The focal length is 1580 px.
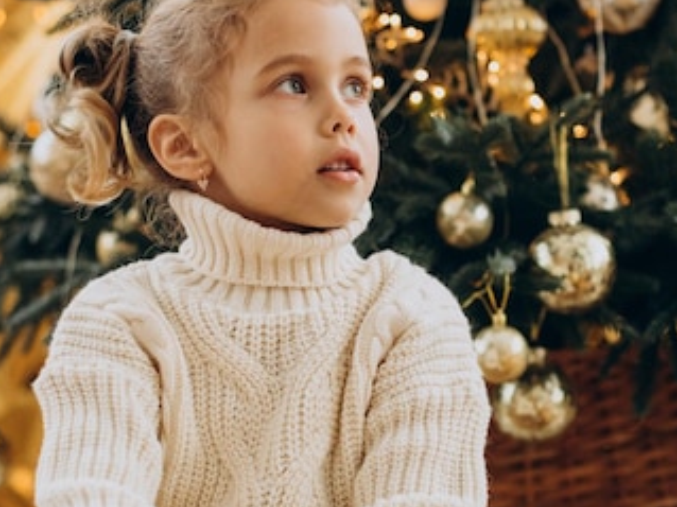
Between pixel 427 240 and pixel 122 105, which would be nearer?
pixel 122 105

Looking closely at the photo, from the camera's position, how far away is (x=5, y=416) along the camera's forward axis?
2630 mm

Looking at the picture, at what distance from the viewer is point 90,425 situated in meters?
0.93

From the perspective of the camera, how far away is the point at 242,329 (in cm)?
99

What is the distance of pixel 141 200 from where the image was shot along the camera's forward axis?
4.94ft

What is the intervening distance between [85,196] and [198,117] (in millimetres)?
118

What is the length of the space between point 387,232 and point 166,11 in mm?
496

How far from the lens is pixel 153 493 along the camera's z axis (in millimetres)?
936

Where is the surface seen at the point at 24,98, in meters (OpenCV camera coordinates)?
(-0.51, -0.25, 2.63)

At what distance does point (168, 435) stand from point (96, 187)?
211 millimetres

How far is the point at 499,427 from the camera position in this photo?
5.04 ft

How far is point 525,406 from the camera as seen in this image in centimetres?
148

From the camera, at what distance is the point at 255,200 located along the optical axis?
1007mm

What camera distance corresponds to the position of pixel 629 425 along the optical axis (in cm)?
165

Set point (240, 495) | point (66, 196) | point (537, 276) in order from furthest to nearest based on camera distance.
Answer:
point (66, 196)
point (537, 276)
point (240, 495)

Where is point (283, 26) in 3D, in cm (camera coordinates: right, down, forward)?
(-3, -14, 100)

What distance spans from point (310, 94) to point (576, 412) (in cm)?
67

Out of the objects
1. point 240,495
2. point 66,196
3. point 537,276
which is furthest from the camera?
point 66,196

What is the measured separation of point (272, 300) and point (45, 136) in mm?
791

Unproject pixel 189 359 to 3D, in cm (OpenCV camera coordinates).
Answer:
(-9, 7, 98)

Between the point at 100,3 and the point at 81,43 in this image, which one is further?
the point at 100,3

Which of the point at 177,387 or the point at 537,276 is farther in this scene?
the point at 537,276

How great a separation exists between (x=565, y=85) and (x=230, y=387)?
93 cm
